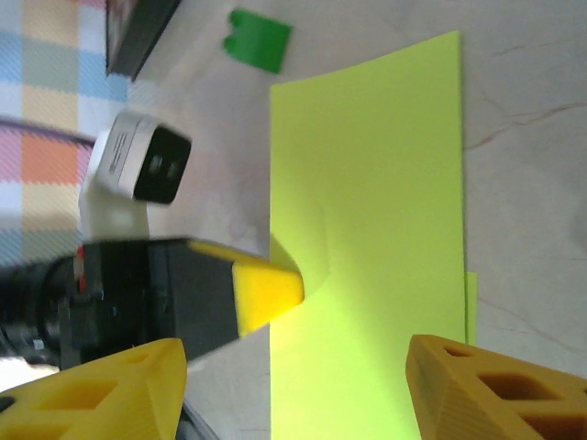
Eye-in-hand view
Estimate how far from the lens the tiny green block at (x=258, y=38) is. Answer in a sentence.
Answer:
It's 232mm away.
Please report the distance between the lens and the point at (x=358, y=46). Tell me briefly.
Answer:
Approximately 188mm.
From the paper plane at (x=376, y=211), how far is the tiny green block at (x=258, y=38)? Tell me briefly.
Answer:
Looks like 144mm.
How far does the paper plane at (x=376, y=211) lie from the point of view of this shot? Answer in a sentence.
Answer:
I'd say 166mm.
